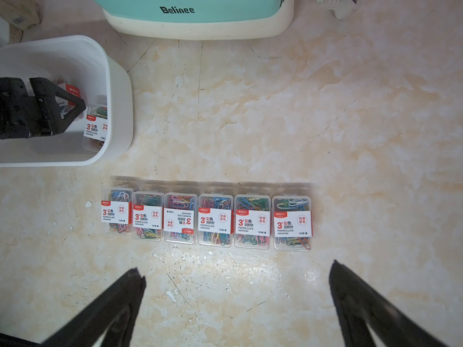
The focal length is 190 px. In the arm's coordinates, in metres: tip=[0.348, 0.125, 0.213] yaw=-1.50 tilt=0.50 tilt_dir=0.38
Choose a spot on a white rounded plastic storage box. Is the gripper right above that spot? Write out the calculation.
White rounded plastic storage box: at (73, 57)
Going straight down, the gripper lands at: (258, 208)
Offset right in the picture ≈ -0.282 m
Offset up in the picture ≈ 0.210 m
Picture right, in the arm's axes = (cos(yaw), sin(yaw)) = (cos(-1.50), sin(-1.50)) = (0.071, -0.997)
Picture up, in the arm's axes = (-sin(yaw), cos(yaw)) = (0.997, 0.071)
Move = offset right × picture right + offset up × picture up = -0.282 × (0.071, -0.997) + 0.210 × (0.997, 0.071) = (0.189, 0.296) m
Target = tip + move = (0.348, 0.125) + (0.189, 0.296) = (0.537, 0.421) m
Length of the move = √(0.189² + 0.296²) = 0.351 m
Lined up (within 0.02 m)? 0.351 ≥ 0.02, so no
